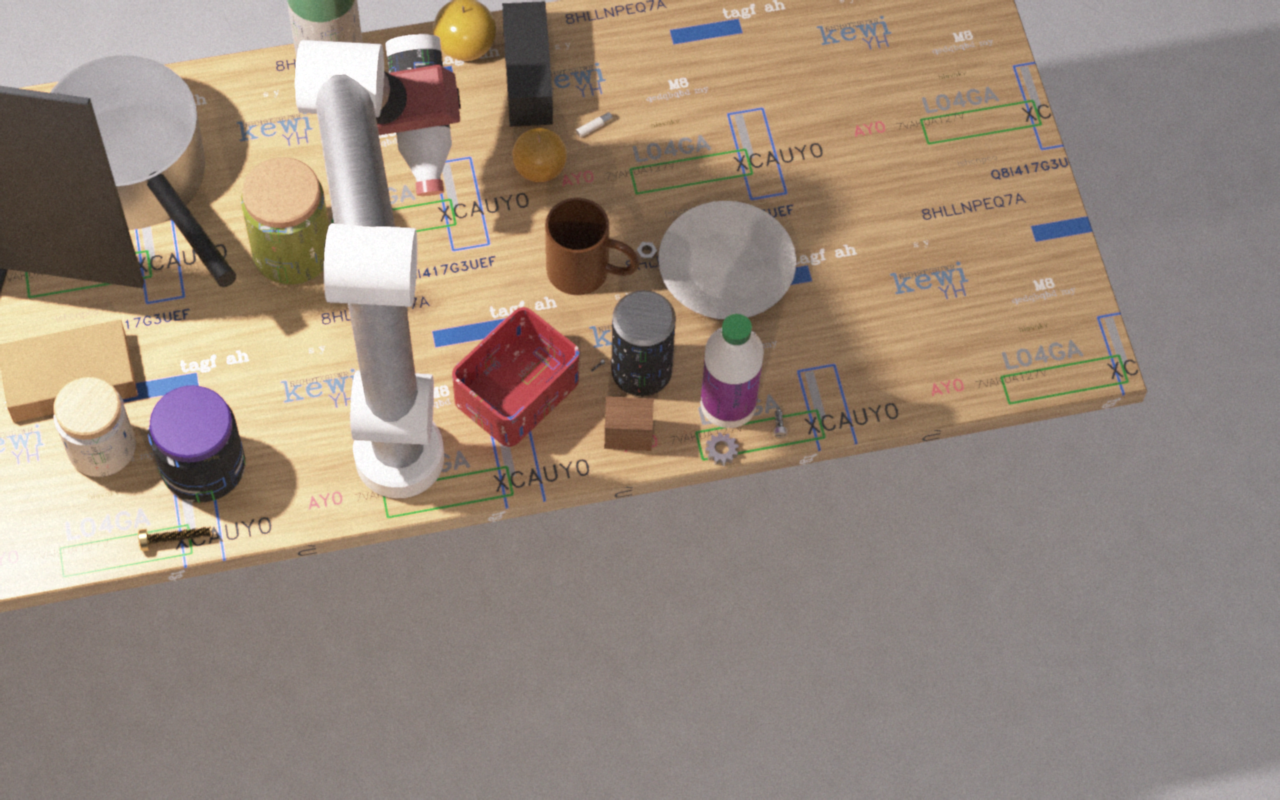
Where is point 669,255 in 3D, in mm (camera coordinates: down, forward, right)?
(-159, 2873, 32)

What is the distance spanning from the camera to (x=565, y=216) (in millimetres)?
2837

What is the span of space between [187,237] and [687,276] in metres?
0.542

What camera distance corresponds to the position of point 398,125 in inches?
105.96

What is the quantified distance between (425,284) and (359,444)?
0.736 feet

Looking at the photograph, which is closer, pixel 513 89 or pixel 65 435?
pixel 65 435

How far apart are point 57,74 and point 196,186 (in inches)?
37.42

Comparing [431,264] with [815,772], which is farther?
[815,772]

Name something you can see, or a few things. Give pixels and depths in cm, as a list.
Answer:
- bolt (170, 536): 270.5 cm
- box (63, 364): 277.1 cm

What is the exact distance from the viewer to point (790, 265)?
9.410ft

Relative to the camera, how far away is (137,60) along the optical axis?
2.884 metres

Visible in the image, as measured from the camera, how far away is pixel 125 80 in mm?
2918

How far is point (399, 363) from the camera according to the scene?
2523 mm

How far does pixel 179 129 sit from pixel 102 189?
36.3 cm

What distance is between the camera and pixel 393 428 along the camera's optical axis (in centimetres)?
263.1

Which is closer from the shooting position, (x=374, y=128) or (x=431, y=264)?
(x=374, y=128)

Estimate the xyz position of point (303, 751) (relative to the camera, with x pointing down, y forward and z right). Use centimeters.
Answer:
(44.3, 329.9, -42.4)

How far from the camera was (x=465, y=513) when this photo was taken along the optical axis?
8.990 ft
